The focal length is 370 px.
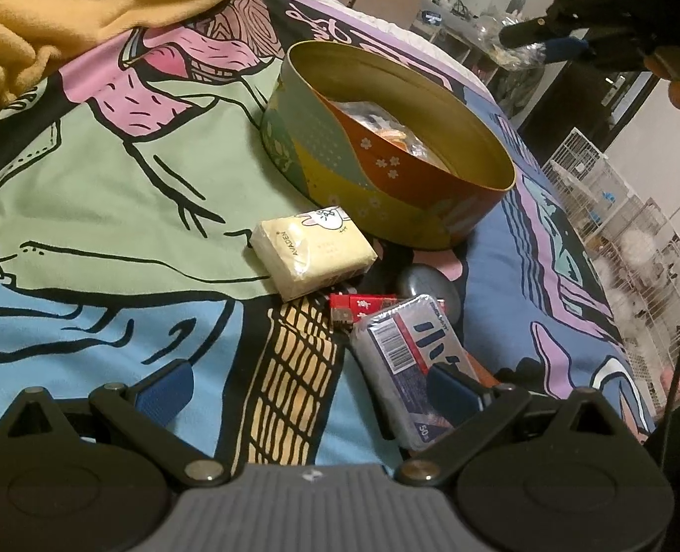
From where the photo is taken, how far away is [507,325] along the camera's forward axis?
1.047ft

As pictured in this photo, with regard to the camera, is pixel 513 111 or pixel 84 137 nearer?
pixel 84 137

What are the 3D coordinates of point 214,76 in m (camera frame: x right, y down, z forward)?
(-0.138, -0.227, 0.358)

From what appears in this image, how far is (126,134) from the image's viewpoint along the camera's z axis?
24.8 centimetres

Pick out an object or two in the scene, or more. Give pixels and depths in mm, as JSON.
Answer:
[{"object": "round gold-lined tin", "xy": [421, 217], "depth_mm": 299}, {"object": "cream tissue pack", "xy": [313, 257], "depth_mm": 237}, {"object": "grey plastic-wrapped packet", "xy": [409, 356], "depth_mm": 204}, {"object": "bedspread", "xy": [85, 207], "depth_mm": 200}]

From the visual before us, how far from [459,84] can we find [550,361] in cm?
72.2

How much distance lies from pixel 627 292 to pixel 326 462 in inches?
65.23

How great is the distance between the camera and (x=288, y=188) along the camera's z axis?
0.303 meters

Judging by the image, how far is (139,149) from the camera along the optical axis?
0.247 m

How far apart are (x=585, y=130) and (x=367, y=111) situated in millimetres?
2462

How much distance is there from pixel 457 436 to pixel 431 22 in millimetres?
2486

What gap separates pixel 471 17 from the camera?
2.112 m

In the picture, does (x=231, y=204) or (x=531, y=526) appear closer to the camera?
(x=531, y=526)

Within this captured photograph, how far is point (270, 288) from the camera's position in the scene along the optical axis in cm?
23.8

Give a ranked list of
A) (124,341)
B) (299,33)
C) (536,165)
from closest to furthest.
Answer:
(124,341)
(299,33)
(536,165)

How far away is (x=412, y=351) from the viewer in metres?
0.206

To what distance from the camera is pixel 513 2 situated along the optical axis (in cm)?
209.8

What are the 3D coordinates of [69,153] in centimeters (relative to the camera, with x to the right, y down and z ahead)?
(-19.8, -9.1, 20.9)
